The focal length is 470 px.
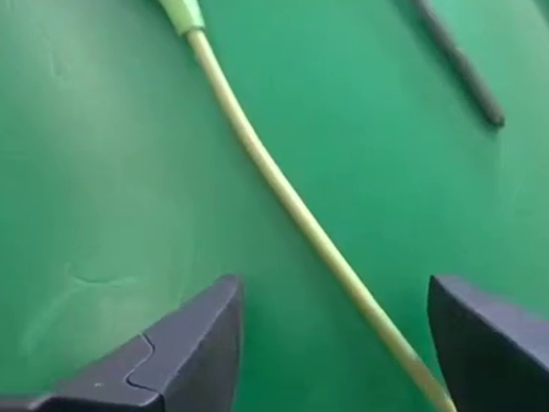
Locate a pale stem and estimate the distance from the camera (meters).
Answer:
(312, 228), 0.122 meters

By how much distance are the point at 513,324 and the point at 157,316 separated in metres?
0.080

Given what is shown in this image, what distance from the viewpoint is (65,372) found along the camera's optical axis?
11.3cm

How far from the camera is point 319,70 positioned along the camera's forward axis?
139 mm

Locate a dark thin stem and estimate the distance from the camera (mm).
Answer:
[443,41], 139 mm

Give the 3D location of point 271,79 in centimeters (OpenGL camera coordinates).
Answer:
(-0.1, 3.7, -13.8)

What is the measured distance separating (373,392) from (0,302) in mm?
93

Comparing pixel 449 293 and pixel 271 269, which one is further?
pixel 271 269

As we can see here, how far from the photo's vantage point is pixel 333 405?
11.0 centimetres

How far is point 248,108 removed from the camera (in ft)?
0.444

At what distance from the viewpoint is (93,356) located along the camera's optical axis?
0.374ft

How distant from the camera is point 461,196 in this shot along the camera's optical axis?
0.412 ft

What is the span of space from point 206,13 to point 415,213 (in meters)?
0.086

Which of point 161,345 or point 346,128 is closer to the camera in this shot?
point 161,345

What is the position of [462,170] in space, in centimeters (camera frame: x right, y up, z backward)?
(5.2, 1.0, -12.8)

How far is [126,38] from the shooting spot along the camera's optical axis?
14.3cm

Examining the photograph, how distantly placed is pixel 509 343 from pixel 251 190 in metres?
0.076

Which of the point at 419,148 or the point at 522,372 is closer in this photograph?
the point at 522,372

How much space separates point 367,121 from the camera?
13.3cm
